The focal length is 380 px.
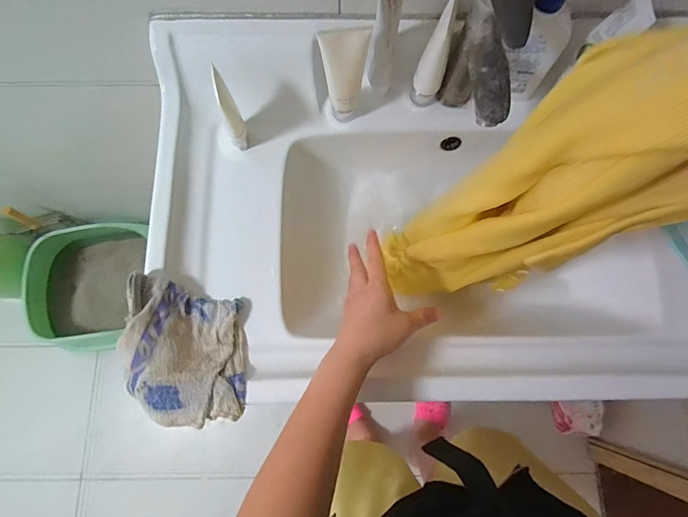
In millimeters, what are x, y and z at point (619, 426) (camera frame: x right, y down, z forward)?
(761, 464, 1058)

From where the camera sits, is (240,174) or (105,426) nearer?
(240,174)

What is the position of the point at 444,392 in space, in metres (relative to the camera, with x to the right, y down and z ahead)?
(0.116, 0.155, 0.442)

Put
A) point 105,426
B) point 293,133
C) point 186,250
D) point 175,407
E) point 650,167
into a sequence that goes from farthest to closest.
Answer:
point 105,426, point 293,133, point 186,250, point 175,407, point 650,167

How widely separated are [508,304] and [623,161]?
16.86 inches

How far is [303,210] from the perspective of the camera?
564 millimetres

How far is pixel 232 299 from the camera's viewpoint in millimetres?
482

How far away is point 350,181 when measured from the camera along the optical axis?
2.025 feet

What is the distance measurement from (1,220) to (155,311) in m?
1.134

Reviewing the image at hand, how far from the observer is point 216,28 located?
489mm

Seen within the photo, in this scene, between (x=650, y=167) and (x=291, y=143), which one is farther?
(x=291, y=143)

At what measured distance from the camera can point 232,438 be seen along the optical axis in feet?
4.066

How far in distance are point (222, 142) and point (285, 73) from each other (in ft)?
0.412

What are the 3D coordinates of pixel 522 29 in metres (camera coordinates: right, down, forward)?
(0.164, -0.211, 0.354)

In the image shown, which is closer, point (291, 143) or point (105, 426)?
point (291, 143)

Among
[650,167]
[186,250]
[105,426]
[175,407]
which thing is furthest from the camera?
[105,426]

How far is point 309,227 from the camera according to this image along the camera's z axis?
0.575 metres

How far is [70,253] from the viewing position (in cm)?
128.4

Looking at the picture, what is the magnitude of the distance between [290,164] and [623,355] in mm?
494

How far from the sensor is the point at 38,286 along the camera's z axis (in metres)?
1.181

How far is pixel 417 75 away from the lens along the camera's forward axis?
0.514 metres

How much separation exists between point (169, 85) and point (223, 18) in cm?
11.1

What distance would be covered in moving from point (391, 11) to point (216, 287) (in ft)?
1.236
